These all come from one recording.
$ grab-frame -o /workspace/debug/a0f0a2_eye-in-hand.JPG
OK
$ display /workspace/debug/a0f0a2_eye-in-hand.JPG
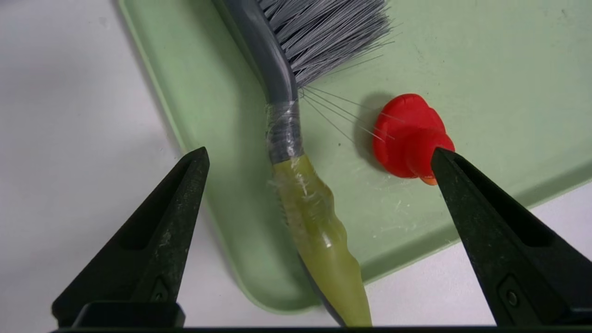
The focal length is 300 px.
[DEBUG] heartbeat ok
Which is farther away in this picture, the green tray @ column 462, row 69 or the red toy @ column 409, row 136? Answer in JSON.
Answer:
{"value": "green tray"}
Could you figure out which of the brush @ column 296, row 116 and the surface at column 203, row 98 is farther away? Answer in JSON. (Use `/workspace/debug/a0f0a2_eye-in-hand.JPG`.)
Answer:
{"value": "surface at column 203, row 98"}
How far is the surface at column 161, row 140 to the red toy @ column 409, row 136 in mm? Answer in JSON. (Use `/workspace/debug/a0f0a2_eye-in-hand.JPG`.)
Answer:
{"value_mm": 143}
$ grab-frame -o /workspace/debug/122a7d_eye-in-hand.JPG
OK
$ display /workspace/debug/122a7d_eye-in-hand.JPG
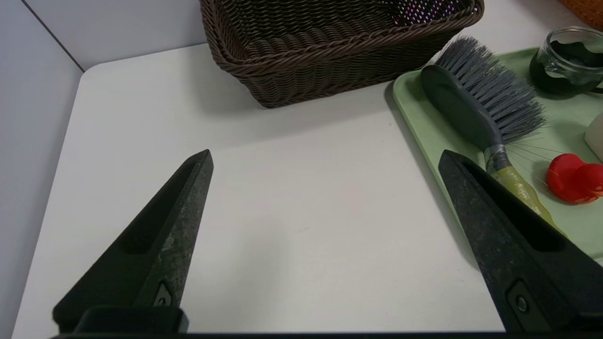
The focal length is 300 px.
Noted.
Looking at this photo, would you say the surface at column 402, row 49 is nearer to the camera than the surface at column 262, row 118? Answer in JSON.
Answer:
{"value": true}
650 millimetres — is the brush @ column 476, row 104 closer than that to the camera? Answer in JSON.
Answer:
{"value": true}
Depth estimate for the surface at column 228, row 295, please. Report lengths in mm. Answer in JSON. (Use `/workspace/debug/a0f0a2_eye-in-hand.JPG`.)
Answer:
{"value_mm": 186}
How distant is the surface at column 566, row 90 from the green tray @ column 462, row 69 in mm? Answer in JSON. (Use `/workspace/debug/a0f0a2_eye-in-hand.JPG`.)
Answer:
{"value_mm": 81}
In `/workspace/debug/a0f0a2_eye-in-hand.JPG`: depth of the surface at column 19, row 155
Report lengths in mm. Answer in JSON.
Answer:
{"value_mm": 165}
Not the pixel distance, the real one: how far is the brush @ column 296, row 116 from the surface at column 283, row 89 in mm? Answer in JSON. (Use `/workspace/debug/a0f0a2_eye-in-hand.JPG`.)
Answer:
{"value_mm": 15}
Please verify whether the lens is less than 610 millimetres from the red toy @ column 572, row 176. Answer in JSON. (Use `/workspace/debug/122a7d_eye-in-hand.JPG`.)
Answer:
{"value": true}
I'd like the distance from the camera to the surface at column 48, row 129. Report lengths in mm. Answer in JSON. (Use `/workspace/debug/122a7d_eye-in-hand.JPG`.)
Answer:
{"value_mm": 381}
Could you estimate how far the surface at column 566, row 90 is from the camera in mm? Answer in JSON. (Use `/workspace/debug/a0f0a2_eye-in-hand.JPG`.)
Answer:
{"value_mm": 208}
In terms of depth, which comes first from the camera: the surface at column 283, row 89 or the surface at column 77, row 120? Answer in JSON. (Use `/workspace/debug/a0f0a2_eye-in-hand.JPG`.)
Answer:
{"value": "surface at column 283, row 89"}
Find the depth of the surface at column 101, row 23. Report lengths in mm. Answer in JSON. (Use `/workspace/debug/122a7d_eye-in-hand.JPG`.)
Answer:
{"value_mm": 424}
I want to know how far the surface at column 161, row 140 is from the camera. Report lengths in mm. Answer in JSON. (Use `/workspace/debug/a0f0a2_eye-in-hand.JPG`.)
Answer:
{"value_mm": 175}
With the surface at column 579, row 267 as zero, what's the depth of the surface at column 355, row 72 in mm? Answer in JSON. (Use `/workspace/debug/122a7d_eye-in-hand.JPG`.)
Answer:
{"value_mm": 294}
